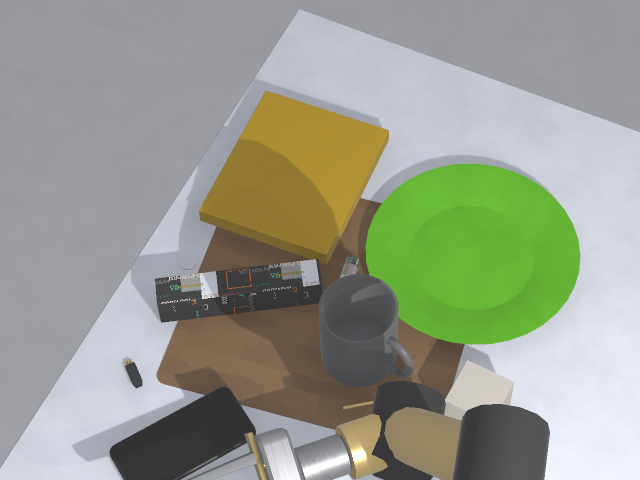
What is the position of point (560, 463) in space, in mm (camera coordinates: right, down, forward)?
(275, 255, 1798)

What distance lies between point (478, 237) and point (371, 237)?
134mm

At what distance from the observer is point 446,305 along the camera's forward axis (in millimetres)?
1908

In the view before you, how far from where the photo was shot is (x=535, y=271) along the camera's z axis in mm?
1930

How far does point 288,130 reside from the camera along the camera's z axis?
6.670ft

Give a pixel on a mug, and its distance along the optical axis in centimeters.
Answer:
(361, 320), 190.1 centimeters

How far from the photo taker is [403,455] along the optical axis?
1633 mm

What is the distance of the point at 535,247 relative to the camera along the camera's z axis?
1949 mm

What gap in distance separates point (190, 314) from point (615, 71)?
51.76 inches

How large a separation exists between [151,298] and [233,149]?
0.749ft

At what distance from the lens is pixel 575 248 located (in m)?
1.933

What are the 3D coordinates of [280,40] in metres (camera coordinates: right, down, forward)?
(-0.054, -0.272, 2.147)

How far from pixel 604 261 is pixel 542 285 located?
0.296ft

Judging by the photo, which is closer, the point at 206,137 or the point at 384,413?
the point at 384,413

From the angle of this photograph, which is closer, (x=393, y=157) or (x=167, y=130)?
(x=393, y=157)

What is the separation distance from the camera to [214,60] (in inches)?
117.09

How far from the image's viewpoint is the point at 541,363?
1869 mm

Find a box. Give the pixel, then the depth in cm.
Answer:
[239,290], 188.0 cm

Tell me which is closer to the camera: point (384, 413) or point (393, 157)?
point (384, 413)
